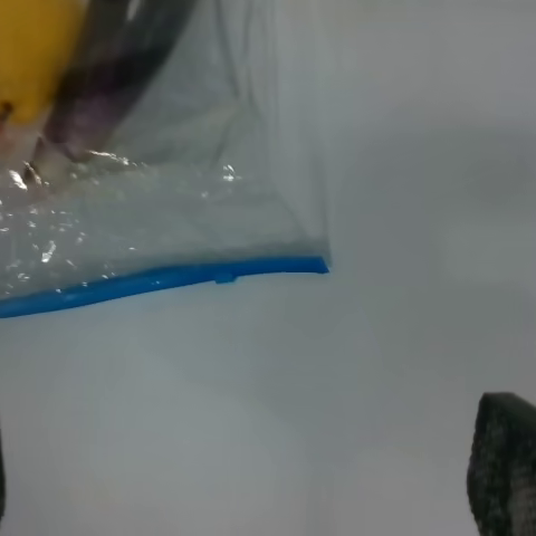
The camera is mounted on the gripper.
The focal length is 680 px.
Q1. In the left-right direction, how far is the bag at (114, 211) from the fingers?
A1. Left: 5.0 centimeters

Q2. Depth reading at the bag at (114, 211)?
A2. 36.7 centimeters

